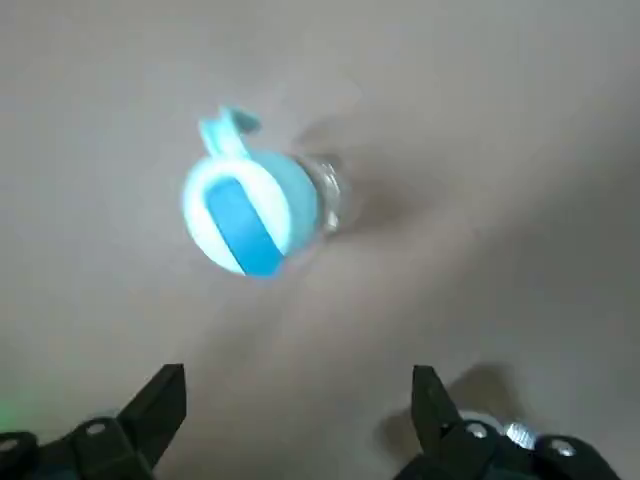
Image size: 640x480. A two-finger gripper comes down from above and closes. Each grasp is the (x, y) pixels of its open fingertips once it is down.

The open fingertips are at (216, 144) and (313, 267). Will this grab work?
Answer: Yes

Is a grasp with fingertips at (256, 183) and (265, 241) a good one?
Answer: No

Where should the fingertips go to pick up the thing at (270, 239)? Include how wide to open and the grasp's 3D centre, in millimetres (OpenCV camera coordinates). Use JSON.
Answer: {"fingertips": [[242, 135], [277, 287]], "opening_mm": 86, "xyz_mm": [-34, -18, 215]}

